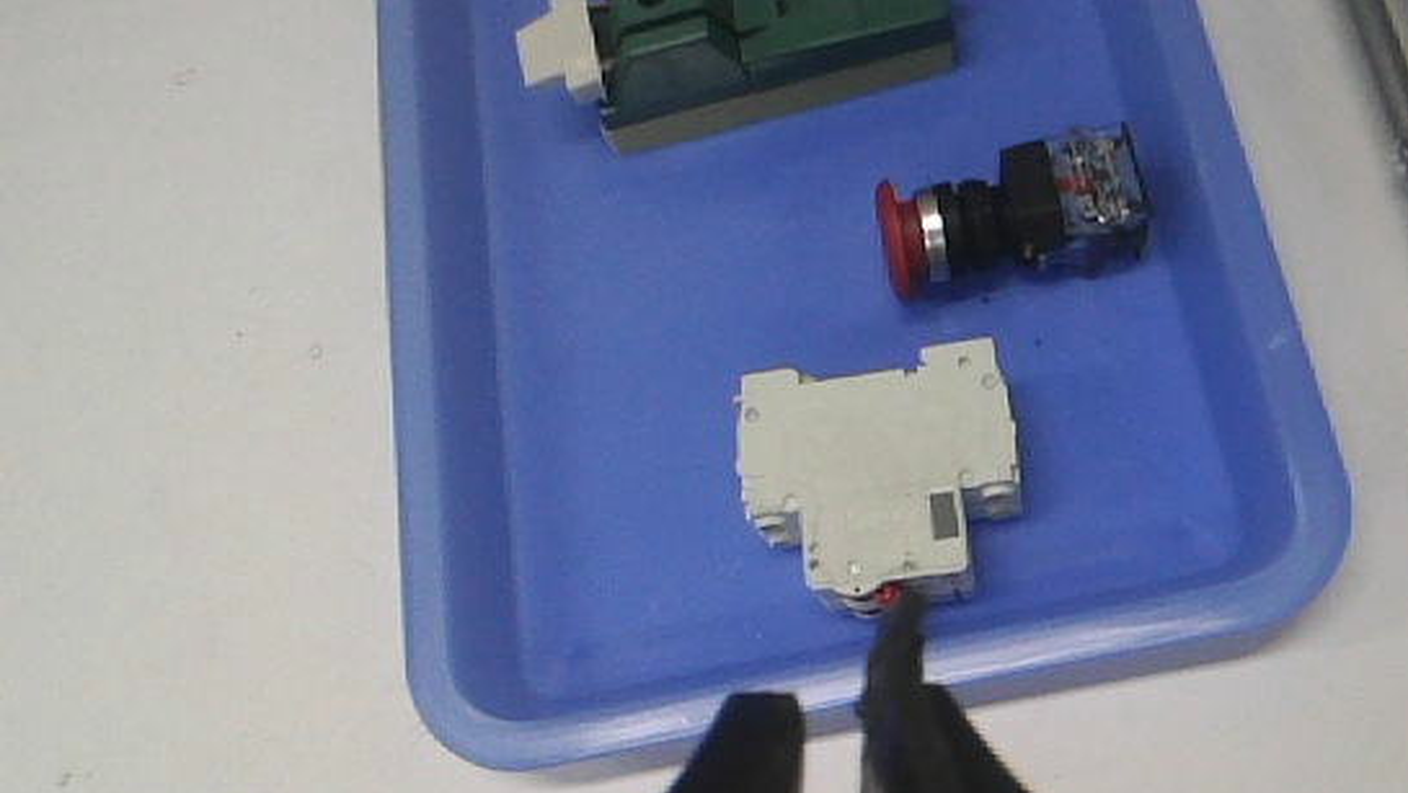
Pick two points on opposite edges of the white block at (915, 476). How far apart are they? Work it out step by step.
Real span ≈ 7.3 cm
Opposite edges: (744, 503), (1017, 461)
Apparent span = √((1017 - 744)² + (503 - 461)²) = 276 px
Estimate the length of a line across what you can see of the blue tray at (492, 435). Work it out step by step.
Real span ≈ 25.5 cm
Opposite edges: (393, 346), (1290, 300)
Apparent span = √((1290 - 393)² + (346 - 300)²) = 898 px
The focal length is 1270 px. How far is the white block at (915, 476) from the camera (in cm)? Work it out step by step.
Depth = focal length · real span / apparent span = 1270 · 7.3 / 276 = 33.6 cm
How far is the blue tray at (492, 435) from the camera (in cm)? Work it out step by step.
Depth = focal length · real span / apparent span = 1270 · 25.5 / 898 = 36.1 cm
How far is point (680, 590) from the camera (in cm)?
37.1
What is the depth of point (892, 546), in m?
0.330
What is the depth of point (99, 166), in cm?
46.0
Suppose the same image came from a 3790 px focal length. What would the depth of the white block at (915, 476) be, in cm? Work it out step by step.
Depth = focal length · real span / apparent span = 3790 · 7.3 / 276 = 100.2 cm
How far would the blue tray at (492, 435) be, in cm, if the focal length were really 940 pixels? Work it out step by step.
Depth = focal length · real span / apparent span = 940 · 25.5 / 898 = 26.7 cm
